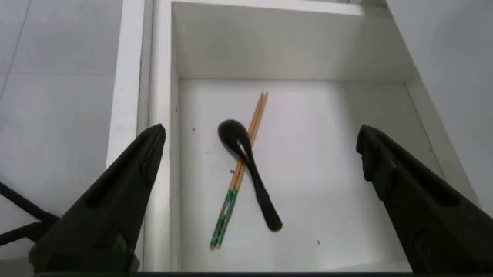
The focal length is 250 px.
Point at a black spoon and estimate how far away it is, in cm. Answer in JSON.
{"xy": [233, 133], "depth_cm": 35.0}
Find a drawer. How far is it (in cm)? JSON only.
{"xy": [316, 52], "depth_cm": 35.8}
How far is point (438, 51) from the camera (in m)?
0.209
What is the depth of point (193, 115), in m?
0.368
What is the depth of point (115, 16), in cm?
85.1
